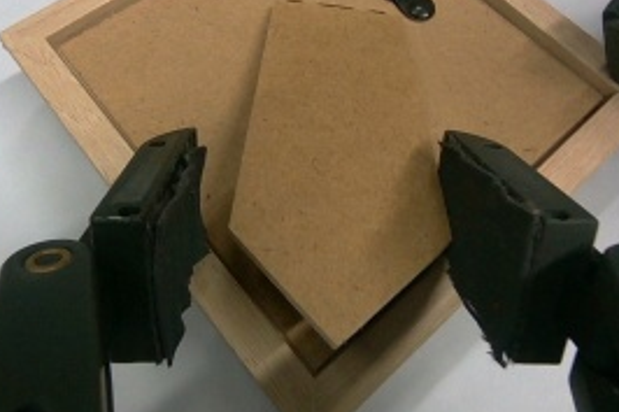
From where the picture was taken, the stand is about 9.5 cm away.
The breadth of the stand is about 3.8 cm.
